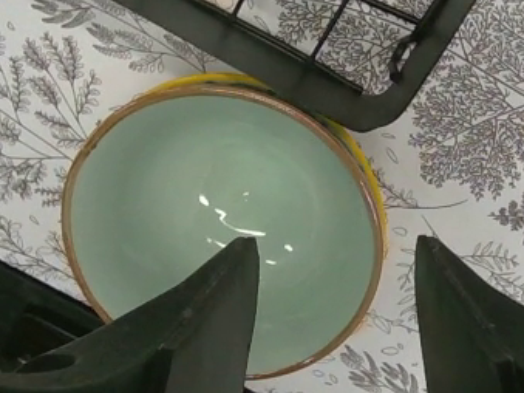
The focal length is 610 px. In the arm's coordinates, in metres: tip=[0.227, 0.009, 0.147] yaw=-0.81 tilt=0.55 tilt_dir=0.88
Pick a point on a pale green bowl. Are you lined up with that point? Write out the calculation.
Pale green bowl: pixel (193, 167)
Going straight down, the gripper lands at: (350, 167)
Gap right in the image ≈ -0.066 m
Gap up in the image ≈ -0.012 m
Image right, in the arm's axes = (cos(yaw), sin(yaw)) = (cos(-0.81), sin(-0.81)) = (0.689, -0.724)
Image up, in the arm's axes = (-sin(yaw), cos(yaw)) = (0.724, 0.689)
Move = gap right · image right + gap up · image up = -0.066 · (0.689, -0.724) + (-0.012) · (0.724, 0.689) = (-0.054, 0.040) m
Goal = tip + move = (0.227, 0.009) + (-0.054, 0.040) = (0.173, 0.049) m
Distance to move = √((-0.054)² + 0.040²) = 0.067 m
Lined up (within 0.02 m)? 0.067 ≥ 0.02, so no
